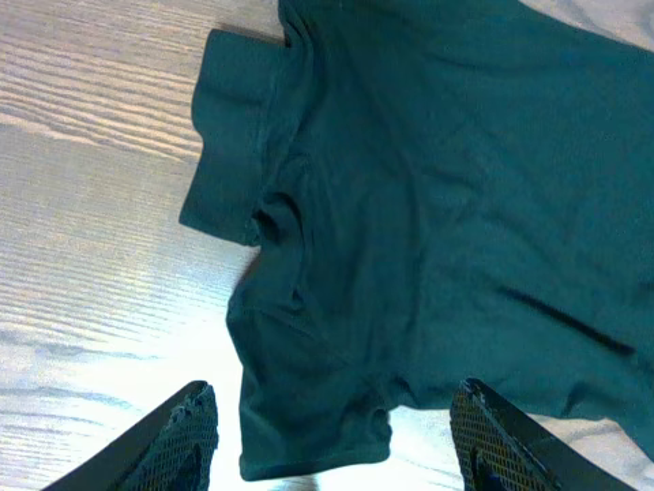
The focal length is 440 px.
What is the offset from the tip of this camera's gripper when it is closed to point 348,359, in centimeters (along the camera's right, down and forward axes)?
(2.0, 7.7, 33.5)

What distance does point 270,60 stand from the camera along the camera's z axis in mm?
411

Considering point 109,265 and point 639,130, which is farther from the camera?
point 639,130

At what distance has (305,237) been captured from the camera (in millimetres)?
423

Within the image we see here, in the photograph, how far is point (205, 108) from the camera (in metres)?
0.402

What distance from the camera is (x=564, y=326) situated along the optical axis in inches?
17.63

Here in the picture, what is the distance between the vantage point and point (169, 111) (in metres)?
0.423

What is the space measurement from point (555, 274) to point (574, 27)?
255mm

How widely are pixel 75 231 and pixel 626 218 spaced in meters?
0.551

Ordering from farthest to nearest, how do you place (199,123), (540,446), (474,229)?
1. (474,229)
2. (199,123)
3. (540,446)

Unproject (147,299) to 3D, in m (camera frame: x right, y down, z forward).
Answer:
(-0.170, 0.051, 0.423)

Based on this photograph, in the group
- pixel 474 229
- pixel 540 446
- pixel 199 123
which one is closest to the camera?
pixel 540 446

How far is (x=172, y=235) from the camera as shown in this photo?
1.392 feet

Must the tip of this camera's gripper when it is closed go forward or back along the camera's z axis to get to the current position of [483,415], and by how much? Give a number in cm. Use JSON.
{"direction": "back", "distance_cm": 1.8}

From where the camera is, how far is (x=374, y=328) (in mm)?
433

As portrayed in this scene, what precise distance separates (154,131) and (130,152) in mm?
30

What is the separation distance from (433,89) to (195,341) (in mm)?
340

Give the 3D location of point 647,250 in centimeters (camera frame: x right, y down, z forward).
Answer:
(33.9, 0.5, 45.7)

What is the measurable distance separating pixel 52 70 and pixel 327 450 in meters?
0.443

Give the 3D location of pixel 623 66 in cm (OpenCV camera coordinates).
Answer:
(30.9, -18.7, 45.2)

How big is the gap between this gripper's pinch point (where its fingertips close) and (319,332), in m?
0.337

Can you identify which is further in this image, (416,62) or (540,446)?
(416,62)

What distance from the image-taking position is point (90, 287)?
0.419m

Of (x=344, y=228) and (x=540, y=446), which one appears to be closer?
(x=540, y=446)

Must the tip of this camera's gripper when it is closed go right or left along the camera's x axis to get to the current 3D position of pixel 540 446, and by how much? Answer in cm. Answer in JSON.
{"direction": "right", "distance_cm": 3.0}

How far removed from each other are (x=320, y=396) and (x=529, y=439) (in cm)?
38.2

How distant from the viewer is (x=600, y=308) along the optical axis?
453 mm
